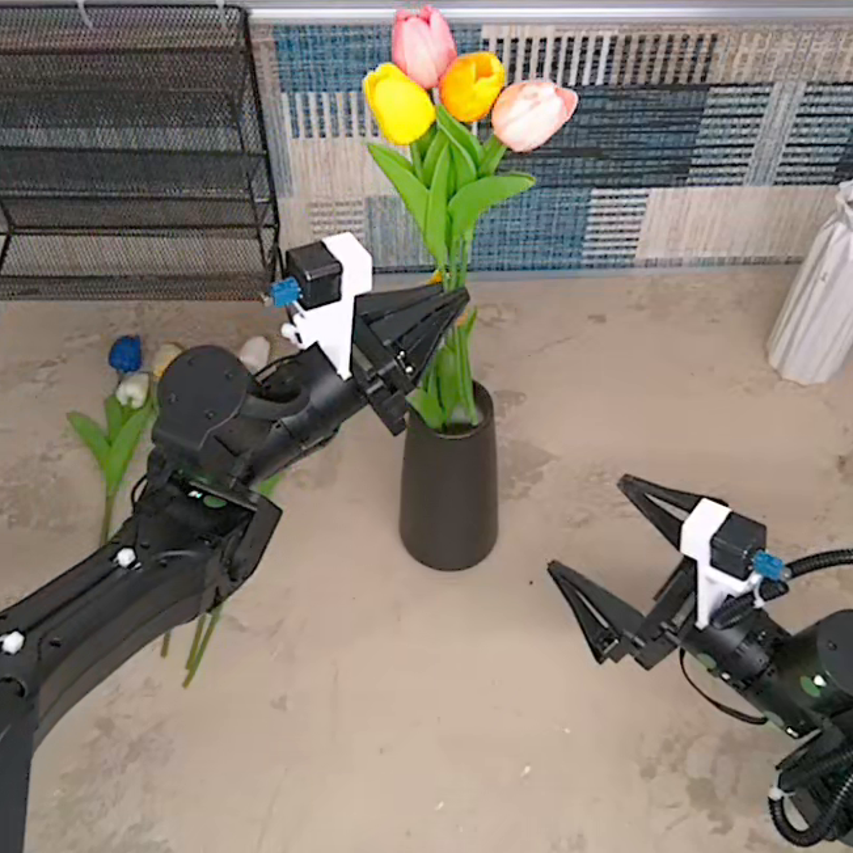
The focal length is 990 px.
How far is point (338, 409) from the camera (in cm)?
67.7
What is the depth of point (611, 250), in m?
1.28
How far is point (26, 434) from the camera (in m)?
1.08
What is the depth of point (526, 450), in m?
1.08
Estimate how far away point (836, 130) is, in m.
1.14
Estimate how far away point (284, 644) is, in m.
0.94
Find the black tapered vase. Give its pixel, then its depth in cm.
(448, 485), 91.3 cm
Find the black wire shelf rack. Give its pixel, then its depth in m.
(64, 152), 1.126 m
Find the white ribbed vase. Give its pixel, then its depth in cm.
(823, 313), 105.0 cm
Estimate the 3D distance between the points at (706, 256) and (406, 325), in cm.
73.1
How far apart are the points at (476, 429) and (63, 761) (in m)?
0.46
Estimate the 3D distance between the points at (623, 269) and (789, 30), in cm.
35.5
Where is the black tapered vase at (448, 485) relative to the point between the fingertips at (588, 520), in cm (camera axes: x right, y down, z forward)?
-10.0, -0.9, 15.9
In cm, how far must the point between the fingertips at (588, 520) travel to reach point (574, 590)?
5.6
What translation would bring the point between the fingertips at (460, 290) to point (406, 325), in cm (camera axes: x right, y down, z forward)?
-3.8, 2.7, -3.7
